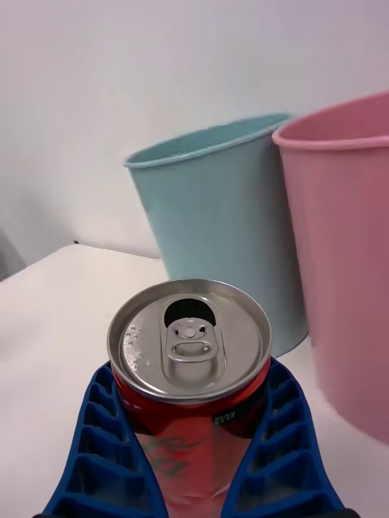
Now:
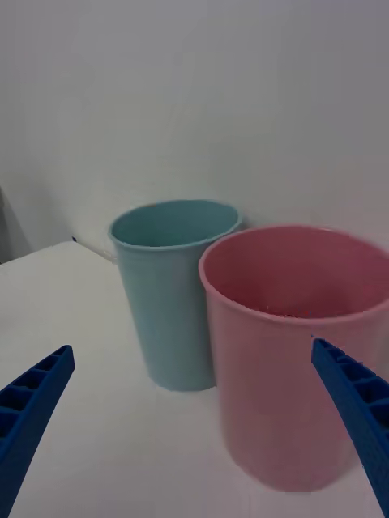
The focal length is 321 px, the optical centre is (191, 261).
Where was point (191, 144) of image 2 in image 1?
[199, 58]
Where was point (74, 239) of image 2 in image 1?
[75, 242]
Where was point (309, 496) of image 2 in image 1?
out of view
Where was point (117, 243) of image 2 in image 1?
[138, 166]
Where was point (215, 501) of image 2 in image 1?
[359, 496]
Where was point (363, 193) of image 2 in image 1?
out of view
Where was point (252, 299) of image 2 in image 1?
hidden
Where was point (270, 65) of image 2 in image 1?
out of view
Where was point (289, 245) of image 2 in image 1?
[371, 122]
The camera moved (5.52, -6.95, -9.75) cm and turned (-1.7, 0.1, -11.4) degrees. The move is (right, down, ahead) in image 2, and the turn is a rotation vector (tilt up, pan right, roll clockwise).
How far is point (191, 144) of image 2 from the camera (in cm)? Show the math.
Match in image 1: (199, 58)
Lens distortion: small
With the camera's turn undone = (199, 58) rotated by (1.7, -0.1, 11.4) degrees = (240, 50)
Parallax in y = 50 − 144 = -94 px
Pixels from centre = 50 − 261 = -211 px
Depth = (focal length × move down − pixels from centre × move ahead) ÷ parallax = (321 × (-6.95) − (-211) × (-9.75)) ÷ (-94) = (-2230.95 − 2057.25) ÷ (-94) = -4288.2 ÷ (-94) = 45.6 cm
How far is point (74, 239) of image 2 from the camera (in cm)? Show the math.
Match in image 1: (75, 242)
Lens distortion: small
With the camera's turn undone = (75, 242) rotated by (1.7, -0.1, 11.4) degrees = (81, 210)
Parallax in y = 210 − 239 = -29 px
Pixels from centre = 210 − 261 = -51 px
Depth = (focal length × move down − pixels from centre × move ahead) ÷ parallax = (321 × (-6.95) − (-51) × (-9.75)) ÷ (-29) = (-2230.95 − 497.25) ÷ (-29) = -2728.2 ÷ (-29) = 94.1 cm
